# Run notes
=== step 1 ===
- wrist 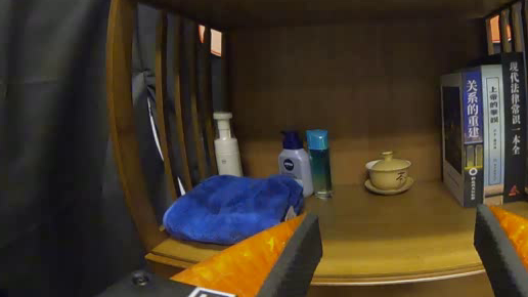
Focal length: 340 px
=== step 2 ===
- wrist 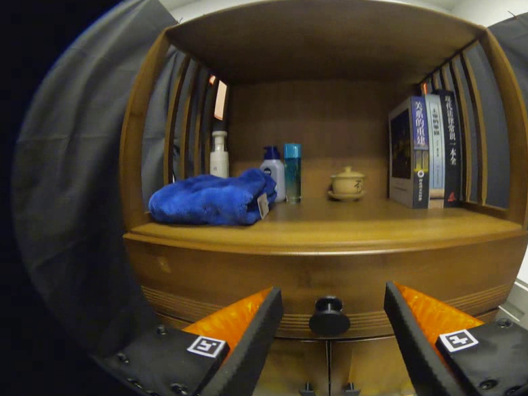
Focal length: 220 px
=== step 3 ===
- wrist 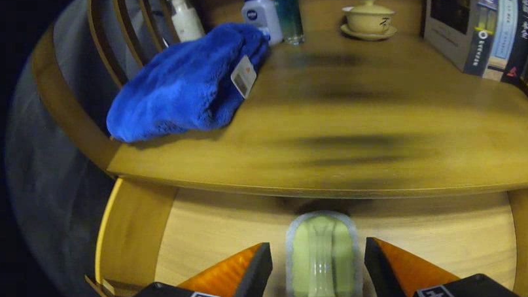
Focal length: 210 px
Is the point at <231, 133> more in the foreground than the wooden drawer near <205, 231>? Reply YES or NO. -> YES.
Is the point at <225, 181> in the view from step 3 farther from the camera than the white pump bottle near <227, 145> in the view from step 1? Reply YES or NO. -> NO.
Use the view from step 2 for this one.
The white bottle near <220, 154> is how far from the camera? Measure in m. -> 0.51
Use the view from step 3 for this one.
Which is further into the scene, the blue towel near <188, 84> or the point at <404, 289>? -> blue towel near <188, 84>
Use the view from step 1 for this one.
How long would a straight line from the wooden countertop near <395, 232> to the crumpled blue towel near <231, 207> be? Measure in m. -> 0.24
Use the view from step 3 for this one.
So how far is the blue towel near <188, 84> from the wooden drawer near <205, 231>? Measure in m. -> 0.22
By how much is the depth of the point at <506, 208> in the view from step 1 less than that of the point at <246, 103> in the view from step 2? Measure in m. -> 0.18
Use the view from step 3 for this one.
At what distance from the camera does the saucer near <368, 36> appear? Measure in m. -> 0.26
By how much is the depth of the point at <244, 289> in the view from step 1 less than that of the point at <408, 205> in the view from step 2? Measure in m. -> 0.26
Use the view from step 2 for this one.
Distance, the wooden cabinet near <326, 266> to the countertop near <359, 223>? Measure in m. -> 0.10
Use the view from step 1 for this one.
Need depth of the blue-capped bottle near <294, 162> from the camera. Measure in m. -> 0.63
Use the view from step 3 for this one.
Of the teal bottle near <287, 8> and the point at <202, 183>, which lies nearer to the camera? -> point at <202, 183>
